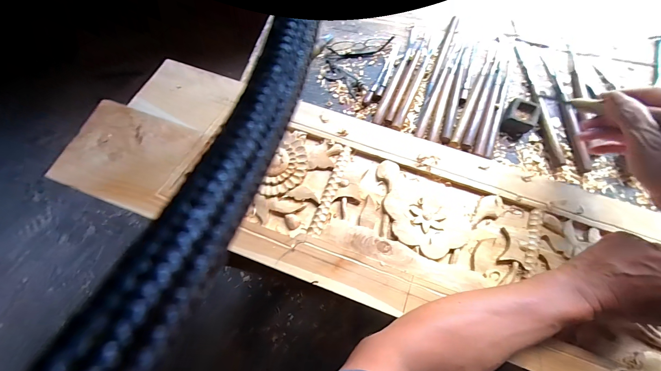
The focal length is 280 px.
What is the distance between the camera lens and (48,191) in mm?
985

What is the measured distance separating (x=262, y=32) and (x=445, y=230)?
0.524m

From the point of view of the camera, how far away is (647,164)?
293 millimetres

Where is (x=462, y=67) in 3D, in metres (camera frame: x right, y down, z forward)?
(0.250, -0.224, 0.532)

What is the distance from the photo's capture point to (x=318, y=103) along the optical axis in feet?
1.730

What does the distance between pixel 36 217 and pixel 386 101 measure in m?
1.204

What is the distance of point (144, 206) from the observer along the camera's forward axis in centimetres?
39.4

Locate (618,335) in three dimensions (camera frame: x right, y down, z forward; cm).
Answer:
(35.7, 18.6, 34.6)

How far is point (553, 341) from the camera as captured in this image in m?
0.338

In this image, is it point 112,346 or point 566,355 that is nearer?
point 566,355

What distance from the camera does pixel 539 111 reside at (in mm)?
479

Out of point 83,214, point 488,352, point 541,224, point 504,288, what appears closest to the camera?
point 488,352

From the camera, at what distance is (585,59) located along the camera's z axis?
0.536 meters

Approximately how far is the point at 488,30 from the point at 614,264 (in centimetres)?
47.3

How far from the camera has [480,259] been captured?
370 mm

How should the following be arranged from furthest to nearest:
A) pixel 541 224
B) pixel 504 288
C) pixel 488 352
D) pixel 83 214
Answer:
pixel 83 214
pixel 541 224
pixel 504 288
pixel 488 352

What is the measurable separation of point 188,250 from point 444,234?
0.840 meters

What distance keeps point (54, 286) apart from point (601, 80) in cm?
152.0

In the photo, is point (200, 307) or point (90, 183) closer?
point (90, 183)

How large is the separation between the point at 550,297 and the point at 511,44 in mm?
486

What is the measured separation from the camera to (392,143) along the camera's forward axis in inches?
16.82

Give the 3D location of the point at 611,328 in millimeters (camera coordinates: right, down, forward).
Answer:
(352, 180, 350)

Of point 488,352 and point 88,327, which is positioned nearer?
point 488,352
